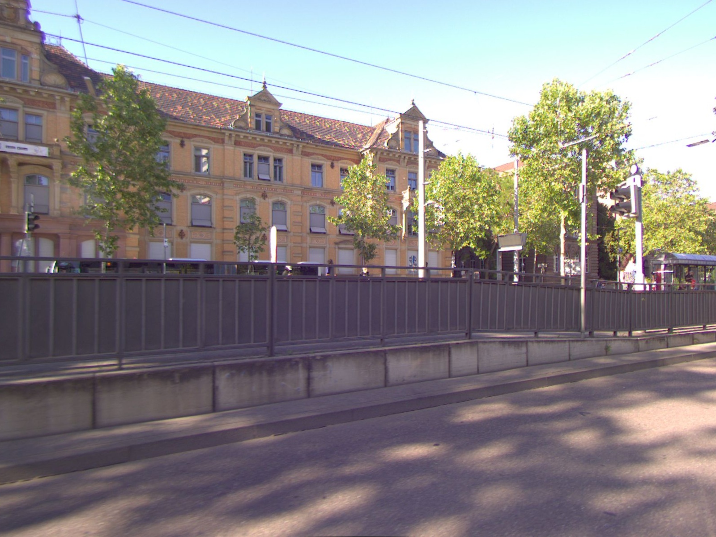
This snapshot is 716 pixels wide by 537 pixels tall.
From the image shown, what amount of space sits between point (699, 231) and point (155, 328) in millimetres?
72126

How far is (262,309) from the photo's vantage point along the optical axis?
465cm

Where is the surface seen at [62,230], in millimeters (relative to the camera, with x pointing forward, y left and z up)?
(31413, 20917, 2565)

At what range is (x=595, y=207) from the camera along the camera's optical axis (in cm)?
6602

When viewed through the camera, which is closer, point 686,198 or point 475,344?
point 475,344

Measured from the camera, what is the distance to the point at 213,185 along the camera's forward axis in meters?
39.0

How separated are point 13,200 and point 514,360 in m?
35.5

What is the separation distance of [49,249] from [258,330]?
34.2 meters

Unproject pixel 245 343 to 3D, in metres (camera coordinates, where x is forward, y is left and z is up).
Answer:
(4.54, 1.16, -0.75)

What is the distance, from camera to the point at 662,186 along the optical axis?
5448 cm

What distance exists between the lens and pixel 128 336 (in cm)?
401

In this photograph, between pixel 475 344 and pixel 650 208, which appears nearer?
pixel 475 344

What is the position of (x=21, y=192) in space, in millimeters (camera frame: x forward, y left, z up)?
(30660, 23185, 5033)

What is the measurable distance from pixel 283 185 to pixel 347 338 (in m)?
38.4

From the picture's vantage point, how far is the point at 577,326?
730 centimetres

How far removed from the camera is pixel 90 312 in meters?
3.88

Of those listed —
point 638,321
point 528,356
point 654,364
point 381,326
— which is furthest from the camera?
point 638,321

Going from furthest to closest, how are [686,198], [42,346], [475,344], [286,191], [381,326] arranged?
[686,198]
[286,191]
[475,344]
[381,326]
[42,346]

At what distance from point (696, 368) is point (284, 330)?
257 inches

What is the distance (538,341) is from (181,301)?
5.08 meters

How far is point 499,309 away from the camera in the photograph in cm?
645

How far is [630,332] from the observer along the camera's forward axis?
26.4 ft

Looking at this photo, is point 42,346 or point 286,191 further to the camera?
point 286,191
